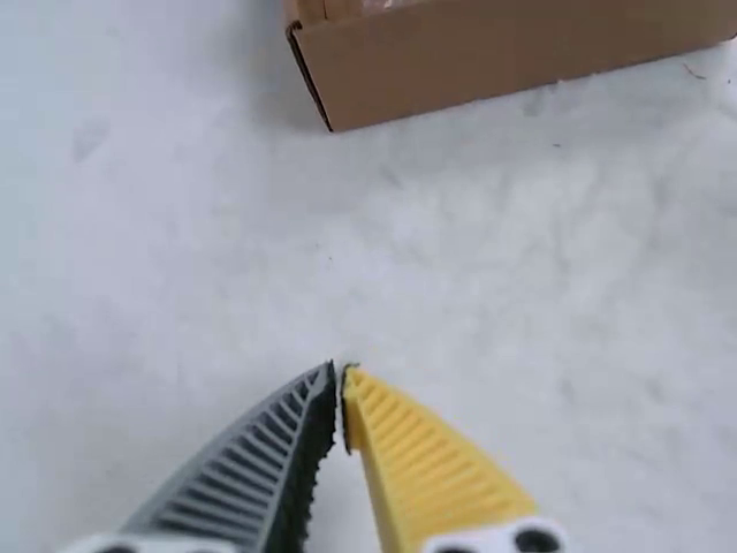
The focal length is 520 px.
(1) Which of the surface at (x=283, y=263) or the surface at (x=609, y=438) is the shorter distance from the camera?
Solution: surface at (x=609, y=438)
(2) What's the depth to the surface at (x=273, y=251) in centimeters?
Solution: 21.7
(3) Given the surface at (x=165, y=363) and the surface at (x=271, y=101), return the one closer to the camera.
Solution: surface at (x=165, y=363)
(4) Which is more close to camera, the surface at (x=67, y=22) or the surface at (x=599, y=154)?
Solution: surface at (x=599, y=154)
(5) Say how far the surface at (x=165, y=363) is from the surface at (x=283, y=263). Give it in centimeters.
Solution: 6.0
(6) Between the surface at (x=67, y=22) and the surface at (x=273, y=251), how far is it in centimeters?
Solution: 19.9
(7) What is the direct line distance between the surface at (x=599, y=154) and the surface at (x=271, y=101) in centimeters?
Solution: 14.9
